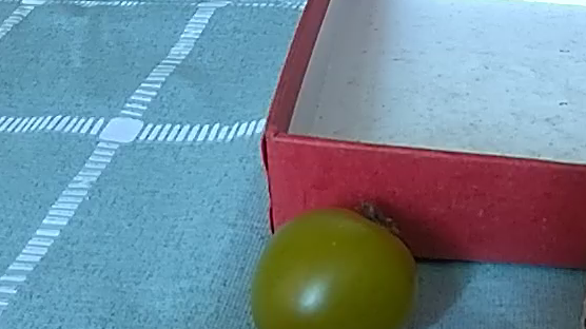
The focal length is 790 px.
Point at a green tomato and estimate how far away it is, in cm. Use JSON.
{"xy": [334, 278], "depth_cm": 15.5}
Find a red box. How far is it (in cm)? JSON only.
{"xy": [492, 83], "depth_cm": 26.8}
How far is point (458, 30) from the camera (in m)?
0.303
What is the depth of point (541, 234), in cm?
18.6
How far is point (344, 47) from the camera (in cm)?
28.8
